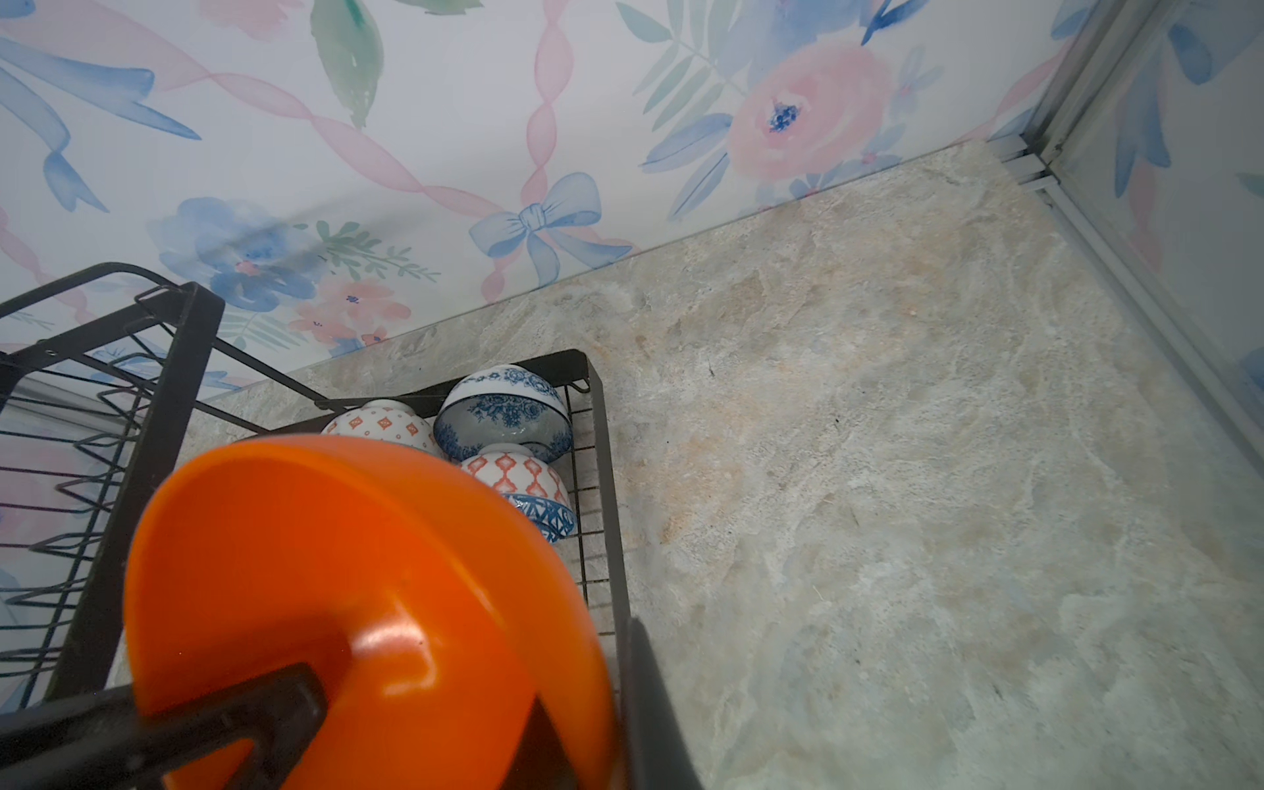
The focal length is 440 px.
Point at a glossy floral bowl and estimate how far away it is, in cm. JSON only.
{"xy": [520, 421], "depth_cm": 43.5}
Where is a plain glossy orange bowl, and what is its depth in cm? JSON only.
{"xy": [331, 552], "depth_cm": 11.7}
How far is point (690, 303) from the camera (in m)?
0.46
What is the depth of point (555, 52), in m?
0.34
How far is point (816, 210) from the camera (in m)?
0.46
